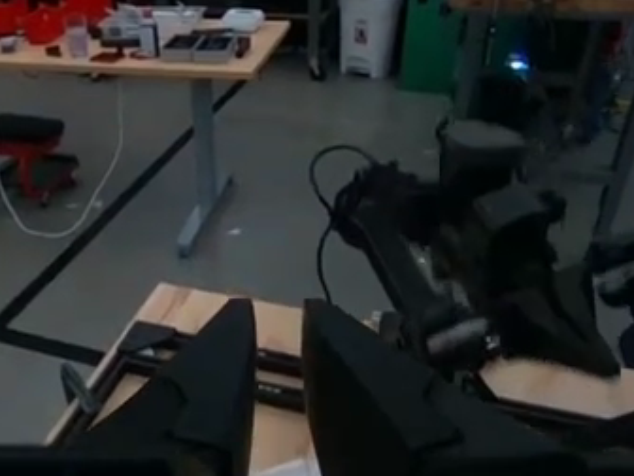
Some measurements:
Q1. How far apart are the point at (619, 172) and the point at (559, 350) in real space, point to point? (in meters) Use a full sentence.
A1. The Euclidean distance from the point at (619, 172) to the point at (559, 350) measures 2.01 metres.

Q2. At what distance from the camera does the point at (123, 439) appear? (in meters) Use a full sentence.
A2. The distance between the camera and the point at (123, 439) comes out to 0.06 metres.

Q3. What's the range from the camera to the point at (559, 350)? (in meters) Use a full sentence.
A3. The point at (559, 350) lies at roughly 0.43 metres from the camera.

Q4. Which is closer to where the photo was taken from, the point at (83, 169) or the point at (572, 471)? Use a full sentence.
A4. The point at (83, 169) and the point at (572, 471) differ in depth, and the closer of them is the point at (572, 471).

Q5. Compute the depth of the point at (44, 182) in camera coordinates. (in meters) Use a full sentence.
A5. The depth of the point at (44, 182) is 2.89 metres.

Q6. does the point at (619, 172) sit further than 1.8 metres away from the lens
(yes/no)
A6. Yes.

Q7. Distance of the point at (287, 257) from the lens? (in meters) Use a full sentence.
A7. From where the picture was taken, the point at (287, 257) is about 2.53 metres away.

